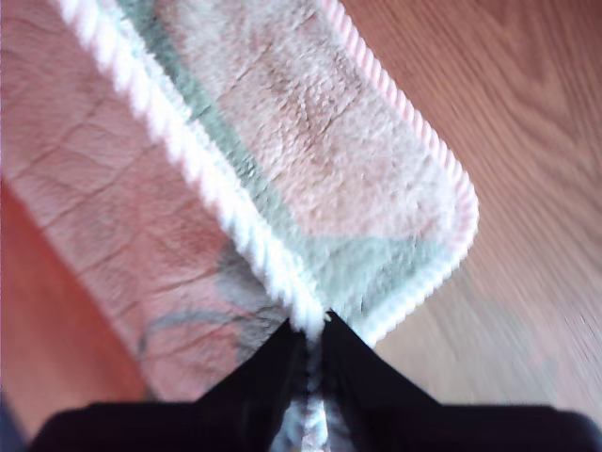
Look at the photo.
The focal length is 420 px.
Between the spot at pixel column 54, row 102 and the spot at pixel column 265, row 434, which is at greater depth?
Of the spot at pixel column 54, row 102 and the spot at pixel column 265, row 434, the one with the larger depth is the spot at pixel column 54, row 102.
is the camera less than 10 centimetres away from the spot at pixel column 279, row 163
No
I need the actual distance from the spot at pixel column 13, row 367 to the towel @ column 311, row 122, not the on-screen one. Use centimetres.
The distance from the spot at pixel column 13, row 367 to the towel @ column 311, row 122 is 15.9 centimetres.
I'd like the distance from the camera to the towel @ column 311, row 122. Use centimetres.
The z-distance from the camera to the towel @ column 311, row 122 is 18.5 centimetres.
